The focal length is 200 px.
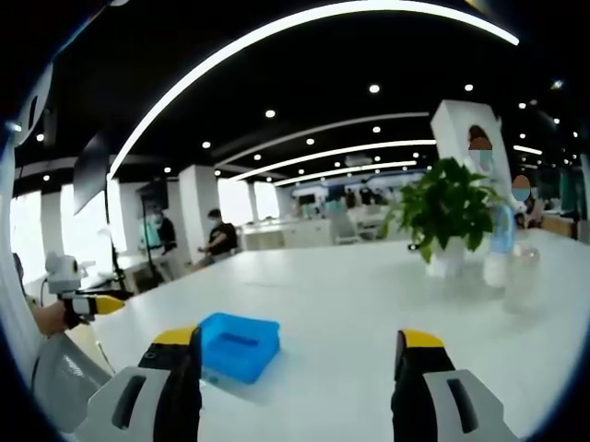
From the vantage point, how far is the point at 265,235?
360.4 centimetres

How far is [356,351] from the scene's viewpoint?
0.936 ft

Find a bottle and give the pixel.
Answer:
(498,249)

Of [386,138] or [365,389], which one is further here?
[386,138]

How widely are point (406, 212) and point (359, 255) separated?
41.0 centimetres

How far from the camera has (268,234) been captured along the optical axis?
3580mm

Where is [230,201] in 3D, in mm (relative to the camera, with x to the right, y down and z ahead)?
(-1726, -909, 4764)

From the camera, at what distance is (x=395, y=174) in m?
4.49

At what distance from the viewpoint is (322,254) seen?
1015mm

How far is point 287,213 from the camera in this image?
5.12 meters

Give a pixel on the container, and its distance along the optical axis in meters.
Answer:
(238,346), 0.334 meters

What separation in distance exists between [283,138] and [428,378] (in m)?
4.11

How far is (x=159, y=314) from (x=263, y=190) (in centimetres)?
468.9

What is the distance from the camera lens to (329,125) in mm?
3182

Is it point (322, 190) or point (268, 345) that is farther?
point (322, 190)

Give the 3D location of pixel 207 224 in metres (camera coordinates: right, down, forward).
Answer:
(-1.926, -0.266, 3.908)

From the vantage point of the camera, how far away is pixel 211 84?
5.514 ft

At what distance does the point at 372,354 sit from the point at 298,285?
397 millimetres

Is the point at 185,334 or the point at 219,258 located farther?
the point at 219,258
